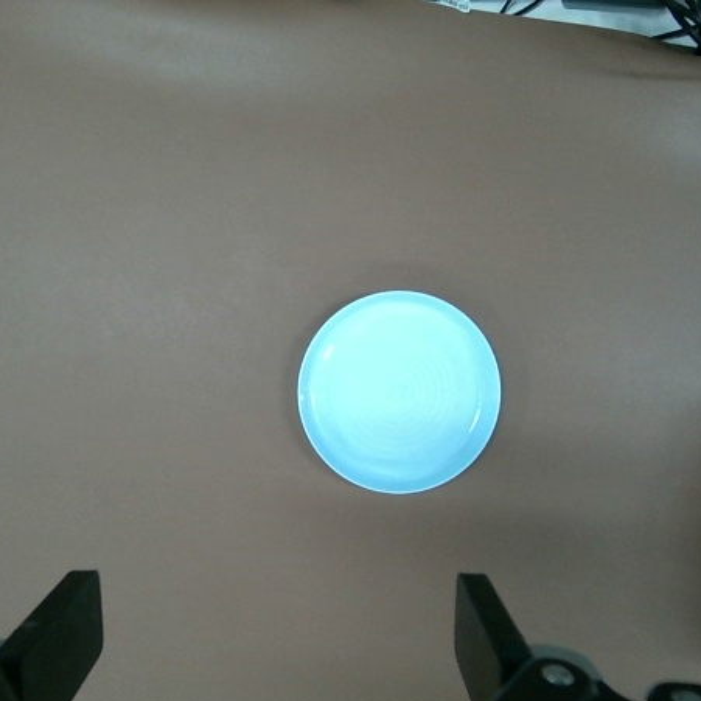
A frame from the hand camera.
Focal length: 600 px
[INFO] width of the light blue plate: 18 cm.
